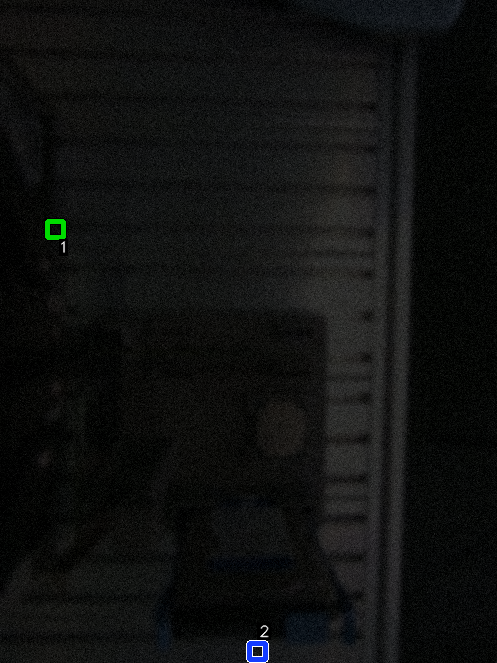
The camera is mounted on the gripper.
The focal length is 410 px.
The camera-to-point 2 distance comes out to 40 cm.
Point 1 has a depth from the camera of 38 cm.
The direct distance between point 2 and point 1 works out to 46 cm.
